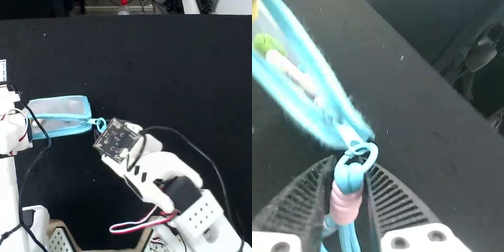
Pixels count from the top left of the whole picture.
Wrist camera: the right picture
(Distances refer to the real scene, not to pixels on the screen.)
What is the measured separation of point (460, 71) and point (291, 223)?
902 millimetres

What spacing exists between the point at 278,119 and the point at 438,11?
0.62 meters

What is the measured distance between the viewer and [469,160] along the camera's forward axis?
1.237 feet

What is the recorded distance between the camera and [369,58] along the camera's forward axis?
0.41m

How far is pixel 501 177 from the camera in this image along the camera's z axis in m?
0.39

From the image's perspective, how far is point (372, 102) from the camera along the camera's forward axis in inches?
14.15

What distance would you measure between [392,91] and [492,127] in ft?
0.65

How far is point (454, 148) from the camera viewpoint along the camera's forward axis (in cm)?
37.7

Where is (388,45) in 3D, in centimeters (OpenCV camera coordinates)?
(2.0, -15.4, 45.8)

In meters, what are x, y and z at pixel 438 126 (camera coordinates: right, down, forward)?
(0.096, 0.001, 0.389)

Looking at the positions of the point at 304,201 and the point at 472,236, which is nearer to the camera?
the point at 304,201

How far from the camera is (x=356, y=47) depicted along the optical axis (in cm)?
41.6

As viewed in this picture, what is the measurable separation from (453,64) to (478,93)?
998mm

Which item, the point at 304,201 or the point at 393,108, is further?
the point at 393,108

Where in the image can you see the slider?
[348,137]

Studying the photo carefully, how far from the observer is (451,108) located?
1.405ft

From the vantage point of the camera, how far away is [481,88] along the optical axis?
5.566ft

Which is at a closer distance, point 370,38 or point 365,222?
point 365,222
